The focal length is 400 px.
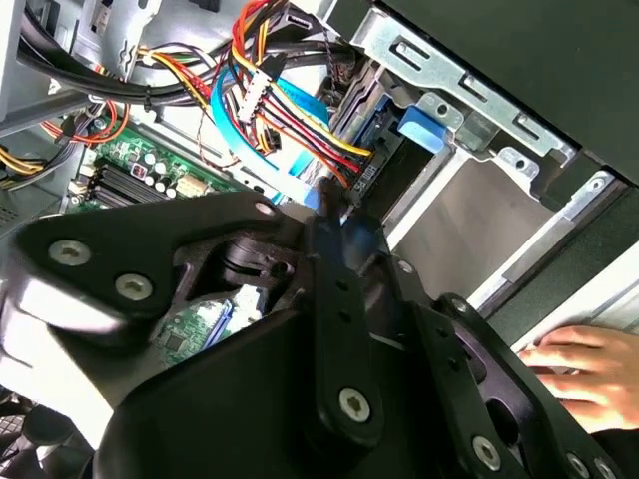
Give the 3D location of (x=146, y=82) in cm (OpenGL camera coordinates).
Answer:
(-12.1, 10.9, -27.6)

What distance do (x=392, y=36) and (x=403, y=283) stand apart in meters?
0.073

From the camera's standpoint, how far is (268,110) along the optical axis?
0.138 meters

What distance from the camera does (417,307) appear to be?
0.101 m

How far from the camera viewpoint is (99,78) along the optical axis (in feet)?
0.721

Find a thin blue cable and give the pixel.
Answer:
(239, 146)

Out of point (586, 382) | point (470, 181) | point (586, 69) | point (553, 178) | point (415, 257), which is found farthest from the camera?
point (586, 382)

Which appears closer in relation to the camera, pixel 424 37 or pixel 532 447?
pixel 532 447

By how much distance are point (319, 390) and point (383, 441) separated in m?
0.017

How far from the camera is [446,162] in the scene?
0.485 ft

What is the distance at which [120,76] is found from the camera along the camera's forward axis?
229mm

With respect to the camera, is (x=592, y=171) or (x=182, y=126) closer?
(x=592, y=171)

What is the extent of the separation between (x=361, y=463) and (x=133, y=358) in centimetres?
4.3

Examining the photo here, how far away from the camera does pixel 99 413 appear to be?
0.203 ft

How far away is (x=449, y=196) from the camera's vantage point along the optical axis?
278mm

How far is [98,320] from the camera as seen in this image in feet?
0.213

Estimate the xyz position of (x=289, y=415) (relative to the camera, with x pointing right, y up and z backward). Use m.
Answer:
(-0.005, -0.030, -0.066)

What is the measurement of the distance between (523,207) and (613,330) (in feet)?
0.847
